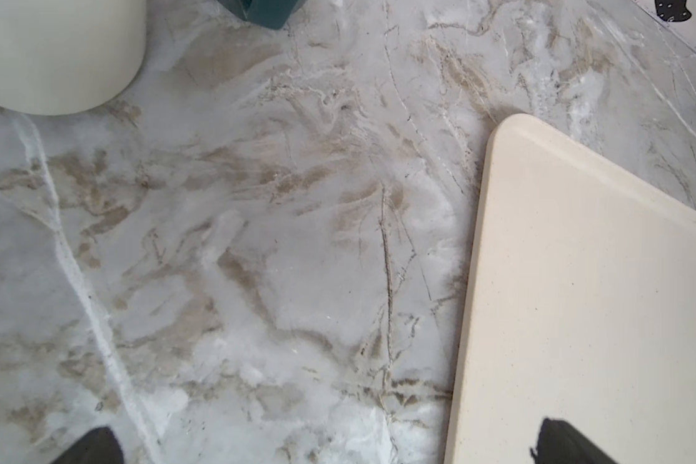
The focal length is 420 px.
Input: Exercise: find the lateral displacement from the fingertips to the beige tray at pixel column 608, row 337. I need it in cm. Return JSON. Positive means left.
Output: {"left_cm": -18.5}
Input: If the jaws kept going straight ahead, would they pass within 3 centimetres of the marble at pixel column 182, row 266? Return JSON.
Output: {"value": false}
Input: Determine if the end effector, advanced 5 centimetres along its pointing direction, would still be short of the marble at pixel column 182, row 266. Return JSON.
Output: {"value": true}
